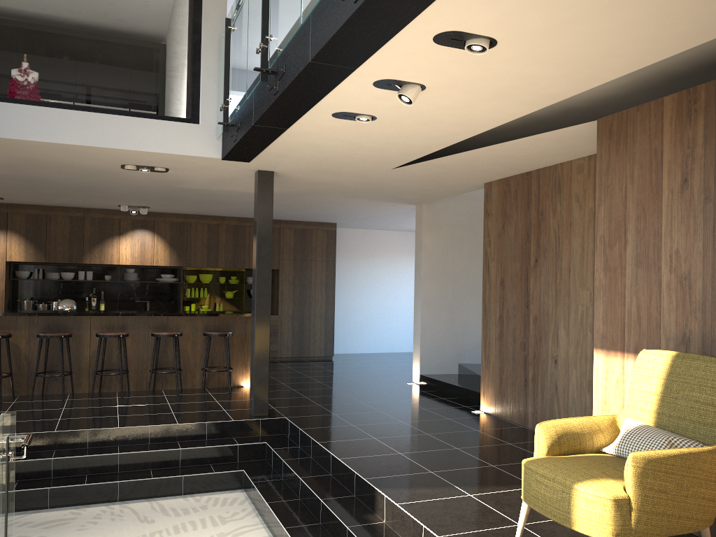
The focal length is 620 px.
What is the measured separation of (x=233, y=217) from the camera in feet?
37.9

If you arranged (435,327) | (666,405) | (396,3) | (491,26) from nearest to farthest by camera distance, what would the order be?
(396,3), (491,26), (666,405), (435,327)

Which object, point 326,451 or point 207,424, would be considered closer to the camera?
point 326,451

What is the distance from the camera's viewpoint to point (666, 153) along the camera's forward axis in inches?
155

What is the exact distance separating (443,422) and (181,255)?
6.44 m

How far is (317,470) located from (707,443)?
320cm

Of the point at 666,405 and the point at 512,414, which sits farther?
the point at 512,414

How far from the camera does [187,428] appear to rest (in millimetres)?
6347

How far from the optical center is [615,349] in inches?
169

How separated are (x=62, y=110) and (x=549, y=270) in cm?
488

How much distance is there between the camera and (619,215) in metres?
4.30

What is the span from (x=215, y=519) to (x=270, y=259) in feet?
9.10

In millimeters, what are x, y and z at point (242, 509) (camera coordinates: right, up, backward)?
(-1020, -2049, -5466)

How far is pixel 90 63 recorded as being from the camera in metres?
27.1

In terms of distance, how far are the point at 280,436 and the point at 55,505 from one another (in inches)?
86.6

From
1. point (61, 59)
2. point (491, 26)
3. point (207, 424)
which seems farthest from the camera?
point (61, 59)

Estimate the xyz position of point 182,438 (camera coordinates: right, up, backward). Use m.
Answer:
(-1.79, -1.64, -6.33)

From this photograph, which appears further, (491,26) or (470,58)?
(470,58)

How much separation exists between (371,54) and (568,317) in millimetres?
3616

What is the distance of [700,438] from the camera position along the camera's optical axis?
3298 mm

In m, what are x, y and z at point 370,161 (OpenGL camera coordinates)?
(0.13, 1.16, -6.20)

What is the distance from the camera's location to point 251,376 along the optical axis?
22.5ft

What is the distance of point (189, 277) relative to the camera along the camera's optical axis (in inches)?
458
